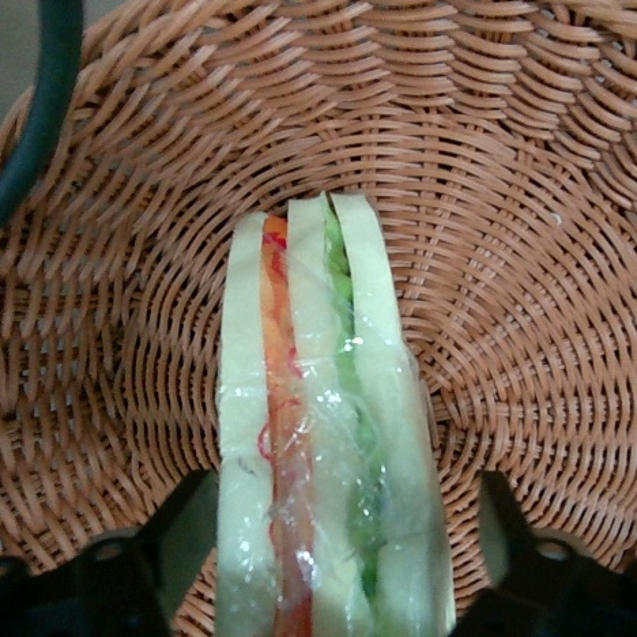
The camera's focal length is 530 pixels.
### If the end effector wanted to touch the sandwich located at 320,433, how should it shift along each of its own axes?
Left by 0.2 in, up by 1.2 in, back by 1.3 in

